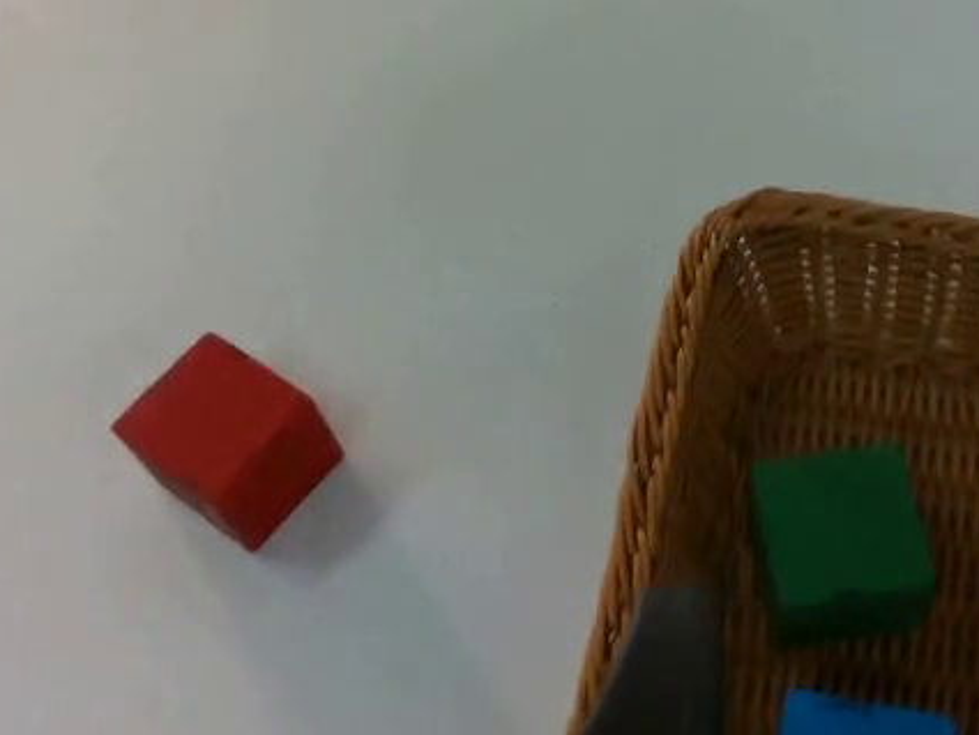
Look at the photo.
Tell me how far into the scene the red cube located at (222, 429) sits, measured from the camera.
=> 48.2 centimetres
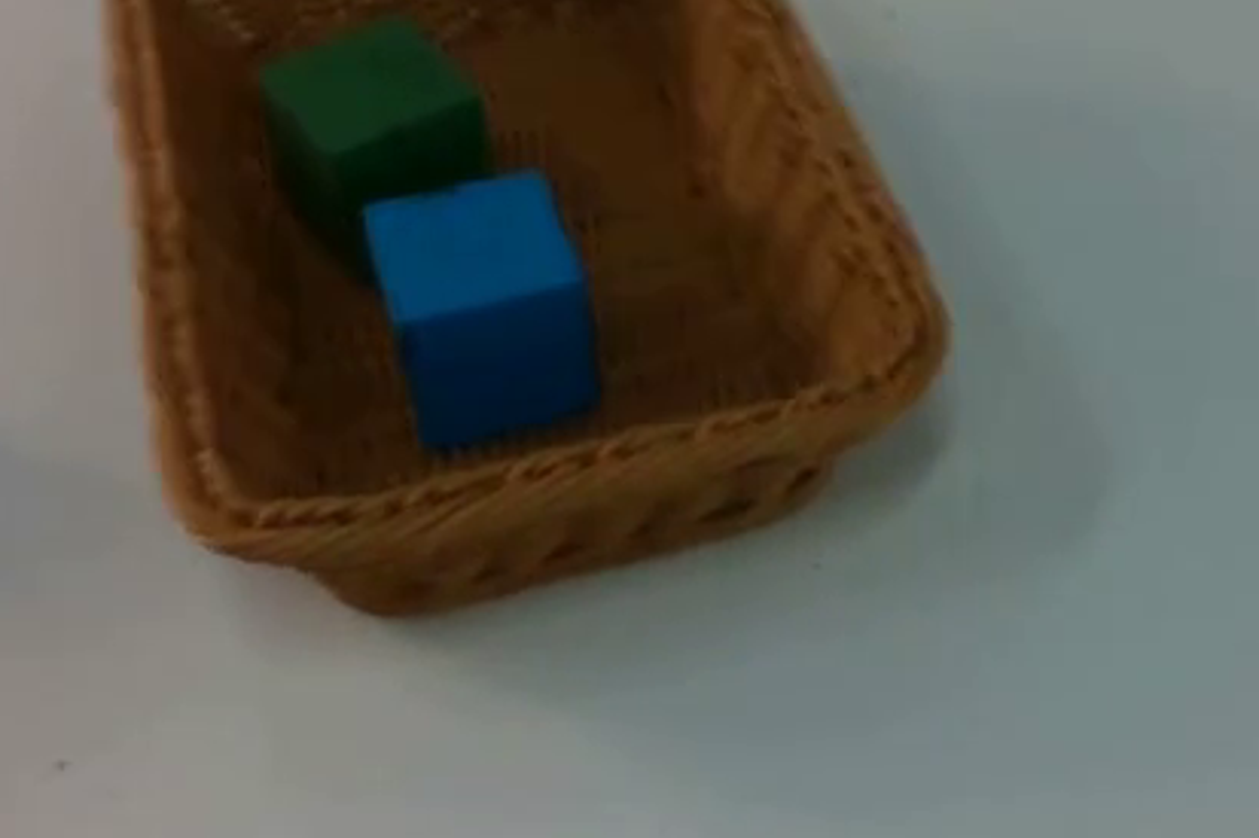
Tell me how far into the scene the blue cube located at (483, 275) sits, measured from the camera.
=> 49.4 centimetres
